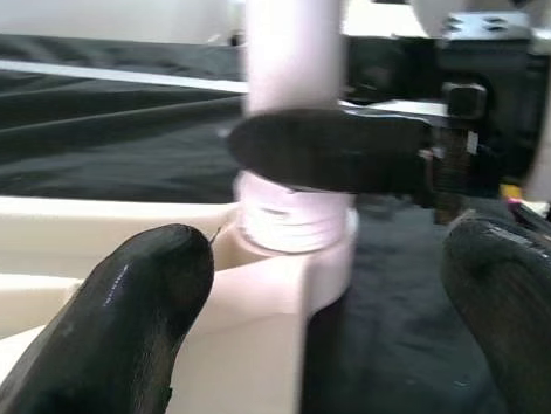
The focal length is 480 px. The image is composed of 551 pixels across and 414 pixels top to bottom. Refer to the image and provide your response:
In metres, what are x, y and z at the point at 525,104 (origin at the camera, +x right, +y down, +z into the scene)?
(0.069, -0.028, 0.129)

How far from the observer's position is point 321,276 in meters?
0.217

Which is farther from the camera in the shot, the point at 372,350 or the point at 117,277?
the point at 372,350

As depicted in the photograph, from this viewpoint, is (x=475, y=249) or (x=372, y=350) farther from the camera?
(x=372, y=350)

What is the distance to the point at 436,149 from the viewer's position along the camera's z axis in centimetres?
13.5

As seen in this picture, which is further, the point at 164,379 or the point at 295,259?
the point at 295,259

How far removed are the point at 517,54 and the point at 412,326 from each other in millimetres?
133

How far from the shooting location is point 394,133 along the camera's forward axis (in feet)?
0.451

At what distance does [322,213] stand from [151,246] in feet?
0.412

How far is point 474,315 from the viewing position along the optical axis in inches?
3.34

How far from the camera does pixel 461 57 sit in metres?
0.133

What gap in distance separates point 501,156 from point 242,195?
11.0cm

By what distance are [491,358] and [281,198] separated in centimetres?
12.4

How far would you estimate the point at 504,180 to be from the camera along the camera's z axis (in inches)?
5.44

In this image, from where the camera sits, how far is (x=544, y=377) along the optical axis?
66 mm

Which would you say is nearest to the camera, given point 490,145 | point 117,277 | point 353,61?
point 117,277

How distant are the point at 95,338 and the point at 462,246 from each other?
64 mm

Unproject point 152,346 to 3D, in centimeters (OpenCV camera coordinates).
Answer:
(-1.9, 2.1, 7.2)

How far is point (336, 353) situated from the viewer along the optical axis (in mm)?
205

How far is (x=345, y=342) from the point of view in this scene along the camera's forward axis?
8.31 inches

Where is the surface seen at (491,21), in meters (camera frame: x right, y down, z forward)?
(0.063, -0.054, 0.139)

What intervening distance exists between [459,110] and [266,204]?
9.1 centimetres

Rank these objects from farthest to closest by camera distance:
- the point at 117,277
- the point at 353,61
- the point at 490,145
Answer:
the point at 353,61, the point at 490,145, the point at 117,277
